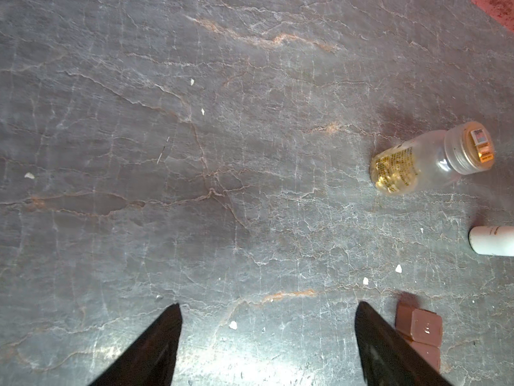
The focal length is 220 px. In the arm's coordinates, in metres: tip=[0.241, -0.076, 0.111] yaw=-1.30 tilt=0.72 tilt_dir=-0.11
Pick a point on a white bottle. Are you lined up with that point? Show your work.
White bottle: at (509, 236)
Going straight down, the gripper lands at: (229, 277)
Gap right in the picture ≈ 0.322 m
Gap up in the picture ≈ 0.030 m
Picture right, in the arm's axes = (cos(yaw), sin(yaw)) = (cos(-1.30), sin(-1.30)) = (0.267, -0.964)
Picture up, in the arm's axes = (-sin(yaw), cos(yaw)) = (0.964, 0.267)
Move = gap right × picture right + gap up × picture up = 0.322 × (0.267, -0.964) + 0.030 × (0.964, 0.267) = (0.115, -0.302) m
Target = tip + move = (0.241, -0.076) + (0.115, -0.302) = (0.356, -0.378) m
Distance to move = √(0.115² + (-0.302)²) = 0.323 m
Lined up (within 0.02 m)? 0.323 ≥ 0.02, so no
